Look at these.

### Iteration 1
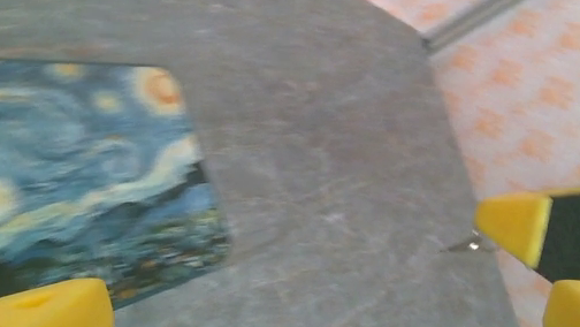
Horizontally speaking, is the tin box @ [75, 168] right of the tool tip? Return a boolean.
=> False
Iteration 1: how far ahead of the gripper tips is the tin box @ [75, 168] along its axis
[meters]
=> 0.12 m

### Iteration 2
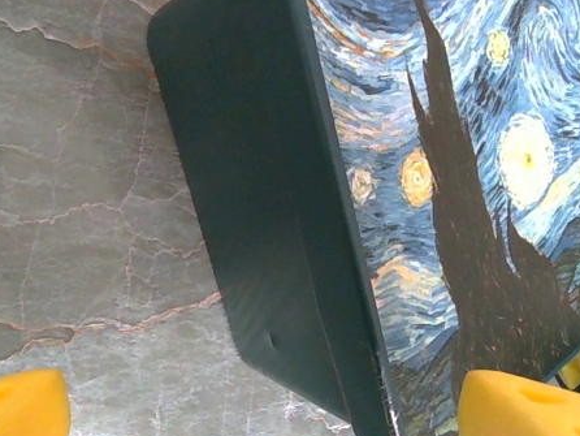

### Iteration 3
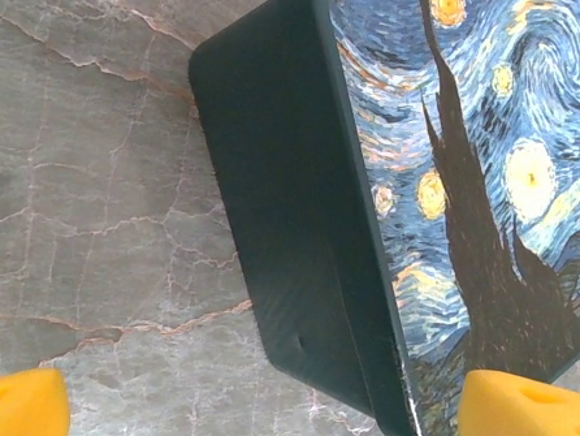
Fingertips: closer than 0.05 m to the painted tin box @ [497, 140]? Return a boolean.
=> False
